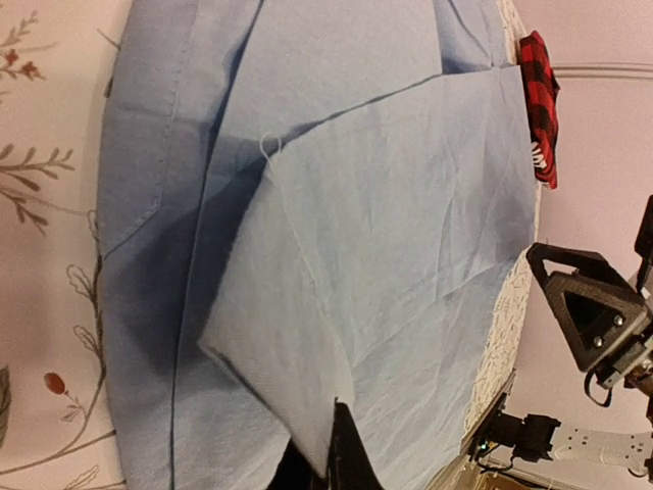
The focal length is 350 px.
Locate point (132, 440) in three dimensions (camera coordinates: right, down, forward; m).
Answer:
(-0.066, 0.069, 0.094)

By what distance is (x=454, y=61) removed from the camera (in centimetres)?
20.4

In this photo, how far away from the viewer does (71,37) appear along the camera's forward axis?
0.07 m

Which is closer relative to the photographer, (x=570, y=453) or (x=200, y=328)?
(x=200, y=328)

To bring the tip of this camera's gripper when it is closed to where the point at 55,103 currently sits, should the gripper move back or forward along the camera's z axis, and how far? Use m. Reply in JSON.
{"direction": "back", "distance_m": 0.024}

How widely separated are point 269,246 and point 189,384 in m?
0.06

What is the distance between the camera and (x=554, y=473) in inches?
24.21

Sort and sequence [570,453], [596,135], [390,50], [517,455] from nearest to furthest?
[390,50]
[570,453]
[517,455]
[596,135]

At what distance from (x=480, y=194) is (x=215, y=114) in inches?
9.03

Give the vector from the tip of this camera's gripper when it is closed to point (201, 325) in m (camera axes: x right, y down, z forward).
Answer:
(-0.040, -0.024, 0.013)

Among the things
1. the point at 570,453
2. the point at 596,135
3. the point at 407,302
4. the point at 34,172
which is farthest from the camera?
the point at 596,135

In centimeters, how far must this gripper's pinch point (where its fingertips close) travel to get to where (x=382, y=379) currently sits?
11.7

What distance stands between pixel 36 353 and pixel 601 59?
94.2cm

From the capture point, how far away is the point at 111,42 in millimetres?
77

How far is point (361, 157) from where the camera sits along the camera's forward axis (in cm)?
15.0

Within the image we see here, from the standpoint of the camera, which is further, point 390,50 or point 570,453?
point 570,453

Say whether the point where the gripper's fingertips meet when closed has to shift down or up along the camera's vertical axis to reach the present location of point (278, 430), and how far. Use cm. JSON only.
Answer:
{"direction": "down", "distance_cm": 3.0}

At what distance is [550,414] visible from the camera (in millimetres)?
660

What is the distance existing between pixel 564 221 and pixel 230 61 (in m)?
0.80

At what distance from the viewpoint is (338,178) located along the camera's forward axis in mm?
141

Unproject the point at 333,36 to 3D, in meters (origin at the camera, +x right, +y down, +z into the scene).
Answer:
(0.004, -0.082, 0.124)

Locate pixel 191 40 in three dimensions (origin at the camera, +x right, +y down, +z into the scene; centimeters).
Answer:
(-4.1, -6.2, 9.0)

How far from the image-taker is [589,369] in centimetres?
18.3

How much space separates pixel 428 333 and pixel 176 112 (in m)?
0.22

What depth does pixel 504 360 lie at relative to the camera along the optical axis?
56.1cm

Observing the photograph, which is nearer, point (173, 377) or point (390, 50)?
point (173, 377)

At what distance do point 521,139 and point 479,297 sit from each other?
0.562 ft
